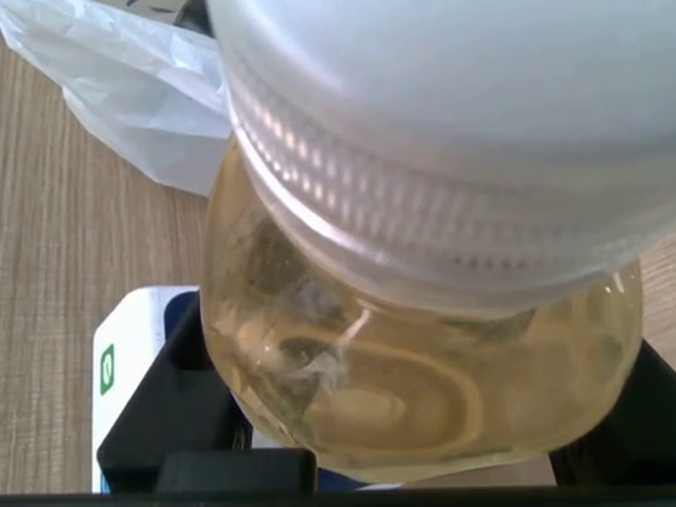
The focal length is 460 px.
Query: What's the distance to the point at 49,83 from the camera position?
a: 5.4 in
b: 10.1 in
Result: b
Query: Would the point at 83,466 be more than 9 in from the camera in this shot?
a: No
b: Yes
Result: a
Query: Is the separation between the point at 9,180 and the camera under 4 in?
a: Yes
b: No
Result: b
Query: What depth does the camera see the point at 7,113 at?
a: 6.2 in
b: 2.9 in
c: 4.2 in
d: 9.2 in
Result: d
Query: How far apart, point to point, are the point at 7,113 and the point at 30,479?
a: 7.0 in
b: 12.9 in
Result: a
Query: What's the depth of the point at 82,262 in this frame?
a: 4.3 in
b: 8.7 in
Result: b
